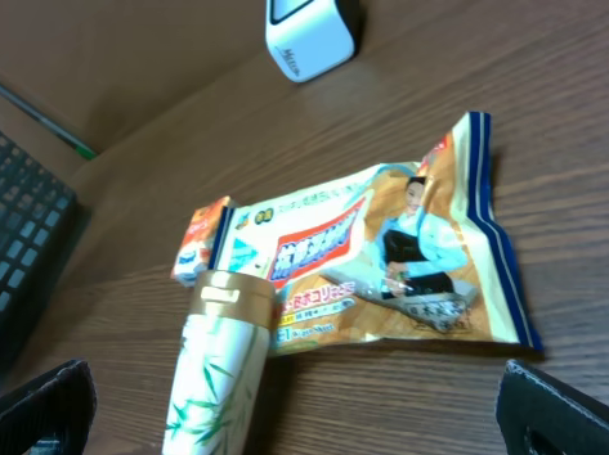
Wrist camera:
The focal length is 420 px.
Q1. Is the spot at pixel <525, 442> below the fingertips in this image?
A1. Yes.

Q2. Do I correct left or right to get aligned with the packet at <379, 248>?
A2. Right.

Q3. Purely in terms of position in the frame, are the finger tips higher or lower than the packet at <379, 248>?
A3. Lower.

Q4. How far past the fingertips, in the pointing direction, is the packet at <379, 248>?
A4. 11.1 centimeters.

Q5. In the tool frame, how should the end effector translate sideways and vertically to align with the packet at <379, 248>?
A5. Right 4.1 centimeters, then down 2.3 centimeters.

